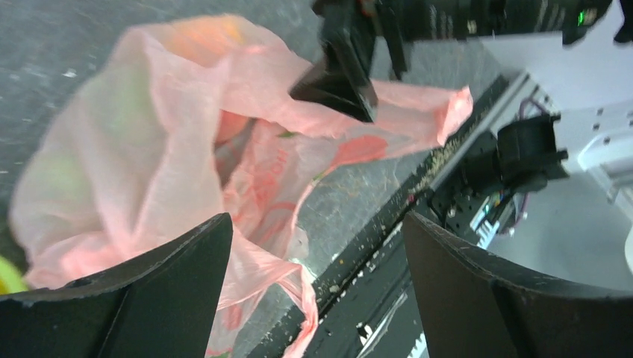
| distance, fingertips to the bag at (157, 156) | 0.160 meters. |
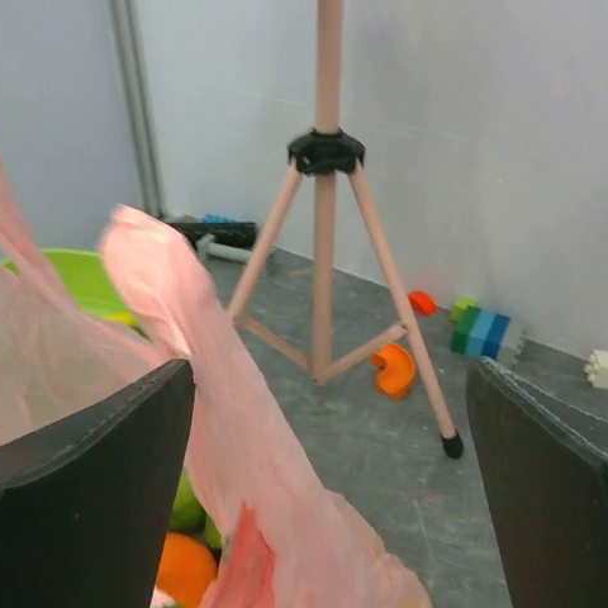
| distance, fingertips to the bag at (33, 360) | 0.164 meters. |
